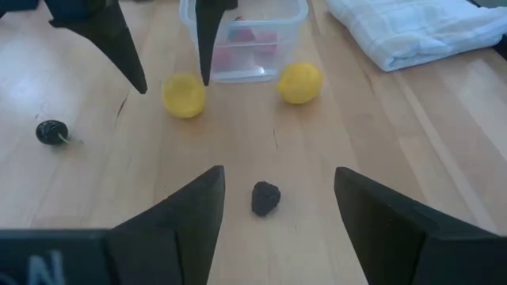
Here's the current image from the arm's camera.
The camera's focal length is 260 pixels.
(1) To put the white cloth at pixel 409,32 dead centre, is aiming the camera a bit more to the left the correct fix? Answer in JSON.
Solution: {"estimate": "no"}
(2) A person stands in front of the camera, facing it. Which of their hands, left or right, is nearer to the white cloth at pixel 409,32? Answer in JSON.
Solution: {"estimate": "left"}
